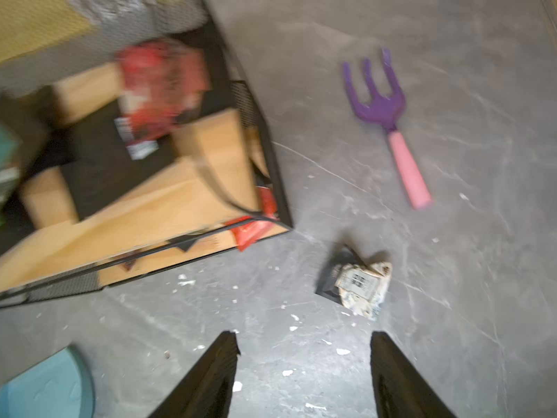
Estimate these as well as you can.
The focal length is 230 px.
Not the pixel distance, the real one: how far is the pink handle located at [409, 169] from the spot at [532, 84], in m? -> Best guess: 0.211 m.
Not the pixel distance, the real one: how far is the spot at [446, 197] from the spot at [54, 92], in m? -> Best guess: 0.429 m.
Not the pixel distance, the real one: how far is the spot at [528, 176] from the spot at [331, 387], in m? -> Best guess: 0.366 m.
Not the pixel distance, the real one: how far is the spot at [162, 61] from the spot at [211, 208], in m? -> Best guess: 0.116 m.
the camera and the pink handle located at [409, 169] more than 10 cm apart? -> yes
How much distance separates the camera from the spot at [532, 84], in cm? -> The depth is 29.2 cm.
